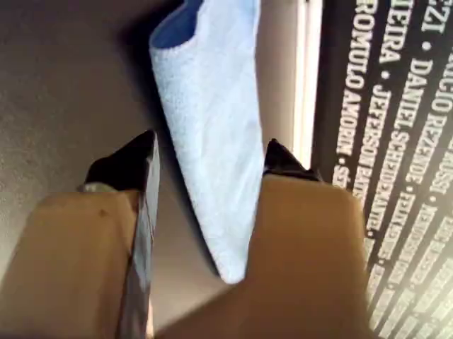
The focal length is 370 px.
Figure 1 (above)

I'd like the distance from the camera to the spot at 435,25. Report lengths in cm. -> Close to 48.6 cm.
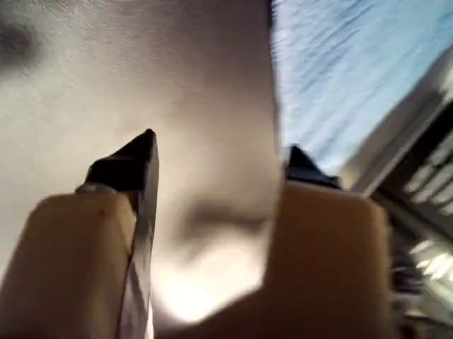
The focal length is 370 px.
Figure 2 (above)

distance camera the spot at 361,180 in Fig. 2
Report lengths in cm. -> 69.5 cm.
